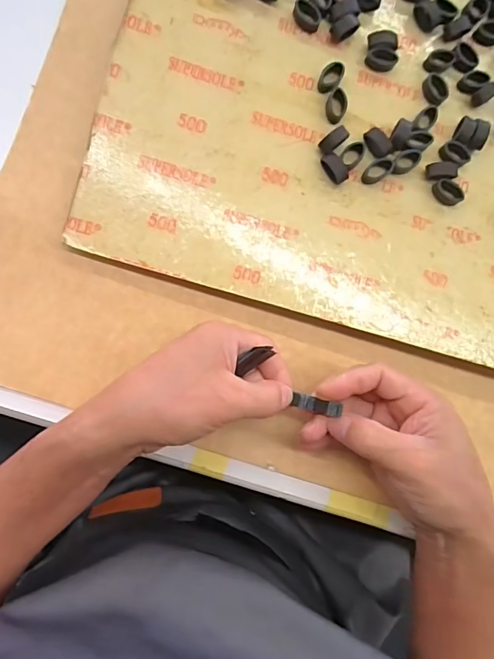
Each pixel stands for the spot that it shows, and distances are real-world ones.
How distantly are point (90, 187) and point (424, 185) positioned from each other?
0.777 feet

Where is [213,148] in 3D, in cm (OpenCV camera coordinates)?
(-2.3, -12.7, 31.7)

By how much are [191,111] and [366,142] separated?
0.414ft

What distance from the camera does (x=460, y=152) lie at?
0.33 metres

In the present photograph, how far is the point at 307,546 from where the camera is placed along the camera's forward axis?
0.45 m

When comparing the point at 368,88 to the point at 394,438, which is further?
the point at 368,88

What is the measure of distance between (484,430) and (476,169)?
0.637 ft

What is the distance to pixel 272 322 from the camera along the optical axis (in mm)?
329

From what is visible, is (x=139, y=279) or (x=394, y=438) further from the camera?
(x=139, y=279)

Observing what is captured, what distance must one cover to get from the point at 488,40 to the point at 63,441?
40.5 cm

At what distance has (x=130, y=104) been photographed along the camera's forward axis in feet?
1.02

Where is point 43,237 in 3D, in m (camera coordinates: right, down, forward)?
(-0.142, -0.064, 0.315)

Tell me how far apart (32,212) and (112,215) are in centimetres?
5.6

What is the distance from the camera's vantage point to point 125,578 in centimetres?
28.4

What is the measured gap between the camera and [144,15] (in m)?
0.31

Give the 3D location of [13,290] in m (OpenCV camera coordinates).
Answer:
(-0.162, -0.027, 0.314)

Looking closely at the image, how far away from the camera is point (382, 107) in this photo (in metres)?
0.33

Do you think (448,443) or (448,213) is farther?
(448,213)

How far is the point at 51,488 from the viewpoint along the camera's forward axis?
25.5cm

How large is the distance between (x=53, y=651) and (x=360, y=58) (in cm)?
40.7

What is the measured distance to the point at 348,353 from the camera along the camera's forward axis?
333 mm
